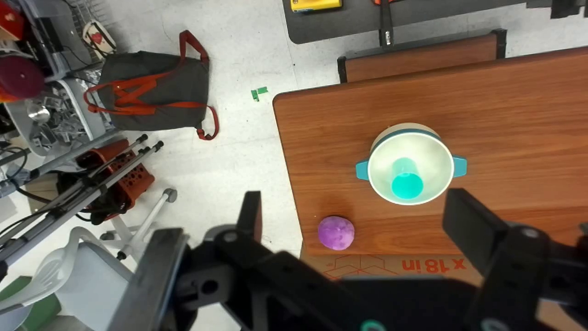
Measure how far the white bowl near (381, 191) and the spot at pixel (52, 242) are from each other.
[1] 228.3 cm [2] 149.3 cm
1
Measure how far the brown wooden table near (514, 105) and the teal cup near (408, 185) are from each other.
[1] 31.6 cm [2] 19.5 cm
2
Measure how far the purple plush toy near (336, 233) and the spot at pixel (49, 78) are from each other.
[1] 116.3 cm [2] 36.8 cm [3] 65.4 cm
1
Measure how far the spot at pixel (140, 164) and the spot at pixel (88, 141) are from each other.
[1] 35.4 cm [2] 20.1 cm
1
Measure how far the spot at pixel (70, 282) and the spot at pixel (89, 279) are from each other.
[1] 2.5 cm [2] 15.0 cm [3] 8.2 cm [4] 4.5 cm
3
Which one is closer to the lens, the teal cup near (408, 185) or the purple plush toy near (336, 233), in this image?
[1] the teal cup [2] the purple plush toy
1
